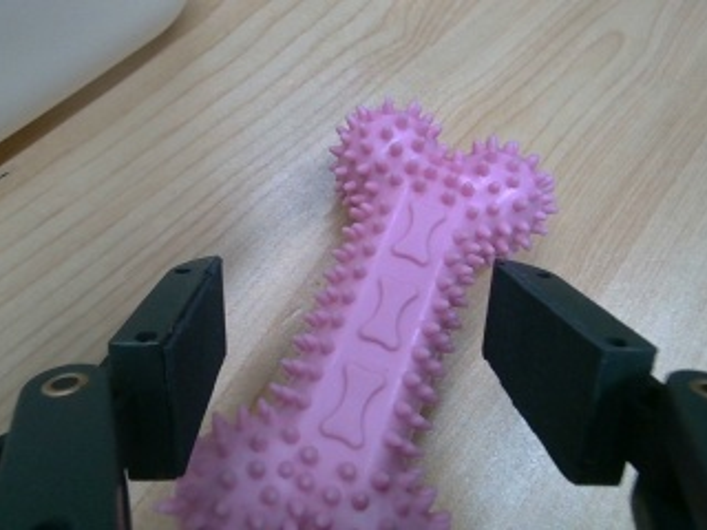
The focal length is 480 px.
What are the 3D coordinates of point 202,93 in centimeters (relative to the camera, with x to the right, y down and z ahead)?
(-5.0, -5.6, 15.2)

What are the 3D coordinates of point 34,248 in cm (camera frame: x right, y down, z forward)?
(-8.9, -0.5, 12.4)

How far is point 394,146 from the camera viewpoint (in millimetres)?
118

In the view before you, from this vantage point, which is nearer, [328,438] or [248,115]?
[328,438]

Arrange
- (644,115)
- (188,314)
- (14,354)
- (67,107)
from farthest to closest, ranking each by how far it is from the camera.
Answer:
(644,115) → (67,107) → (14,354) → (188,314)

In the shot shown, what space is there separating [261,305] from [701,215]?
13.7cm

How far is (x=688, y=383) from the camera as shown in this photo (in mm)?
68

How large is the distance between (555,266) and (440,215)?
4.9 cm

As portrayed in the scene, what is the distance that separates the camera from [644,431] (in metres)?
0.07

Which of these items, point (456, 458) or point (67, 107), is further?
point (67, 107)

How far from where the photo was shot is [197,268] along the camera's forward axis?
0.289ft

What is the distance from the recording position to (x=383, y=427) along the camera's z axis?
0.289 feet

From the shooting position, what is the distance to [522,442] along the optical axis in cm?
12.1

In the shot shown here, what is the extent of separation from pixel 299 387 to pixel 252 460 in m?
0.02

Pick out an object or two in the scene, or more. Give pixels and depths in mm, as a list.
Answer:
- bone toy [381, 354]: 99 mm

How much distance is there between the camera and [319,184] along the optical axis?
0.472ft

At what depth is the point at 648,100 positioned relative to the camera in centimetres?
17.2

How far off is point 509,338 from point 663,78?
14.2 centimetres
